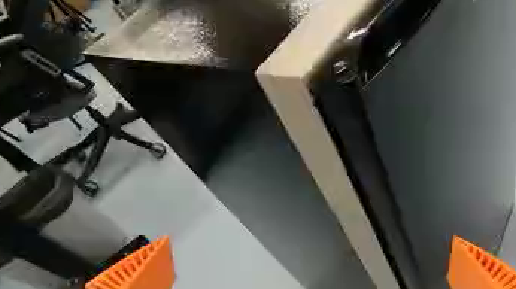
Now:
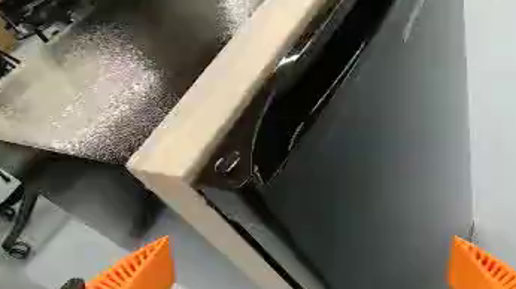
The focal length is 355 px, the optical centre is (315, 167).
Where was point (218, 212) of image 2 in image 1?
[320, 111]
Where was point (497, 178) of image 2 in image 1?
out of view
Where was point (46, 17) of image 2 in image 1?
out of view
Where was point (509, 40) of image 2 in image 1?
out of view
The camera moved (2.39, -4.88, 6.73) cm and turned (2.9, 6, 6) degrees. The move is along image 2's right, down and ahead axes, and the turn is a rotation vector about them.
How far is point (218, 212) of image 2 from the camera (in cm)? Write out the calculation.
Same point in image 1: (320, 111)
Lens distortion: small
Corrected for the turn = (320, 111) rotated by (-2.9, -6, -6) degrees = (278, 131)
Disparity in y = 131 - 212 = -81 px
Pixels from centre = 131 - 167 = -36 px
Depth = (focal length * move down - pixels from centre * move ahead) / disparity = (355 * (-4.88) - (-36) * 6.73) / (-81) = (-1732.4 - (-242.28)) / (-81) = -1490.12 / (-81) = 18.4 cm
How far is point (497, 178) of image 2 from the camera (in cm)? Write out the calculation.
Same point in image 1: out of view, so can't triangulate
Estimated depth: about 101.2 cm
